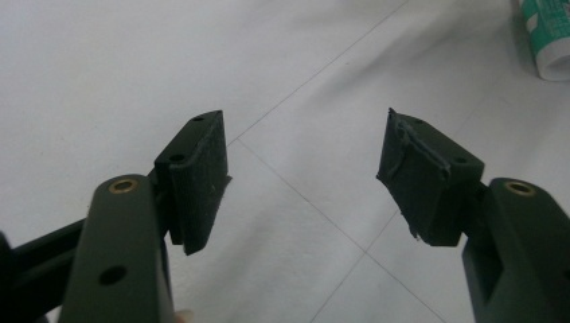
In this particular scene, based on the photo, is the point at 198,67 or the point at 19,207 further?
the point at 198,67

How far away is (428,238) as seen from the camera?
0.284ft

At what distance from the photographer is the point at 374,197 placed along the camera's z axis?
0.512ft

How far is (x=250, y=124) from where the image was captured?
17.4cm

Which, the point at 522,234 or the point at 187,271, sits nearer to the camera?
the point at 522,234

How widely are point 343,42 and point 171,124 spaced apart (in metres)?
0.132

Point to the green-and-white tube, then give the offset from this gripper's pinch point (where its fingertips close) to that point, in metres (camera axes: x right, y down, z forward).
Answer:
(547,35), offset (0.171, -0.080, 0.087)

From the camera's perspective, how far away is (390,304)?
132mm

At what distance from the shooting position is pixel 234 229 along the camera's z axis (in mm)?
145

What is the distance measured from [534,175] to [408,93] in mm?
85

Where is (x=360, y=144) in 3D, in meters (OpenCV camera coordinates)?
(0.044, -0.010, 0.171)

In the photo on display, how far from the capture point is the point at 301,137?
171 mm

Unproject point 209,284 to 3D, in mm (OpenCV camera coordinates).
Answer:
(-35, 56, 132)

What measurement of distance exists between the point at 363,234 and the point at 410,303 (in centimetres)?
3.6

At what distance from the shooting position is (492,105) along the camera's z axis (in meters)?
0.189

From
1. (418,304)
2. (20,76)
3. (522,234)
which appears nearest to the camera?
(522,234)

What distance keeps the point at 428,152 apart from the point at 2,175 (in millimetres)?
201

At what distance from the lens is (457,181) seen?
7.7 cm
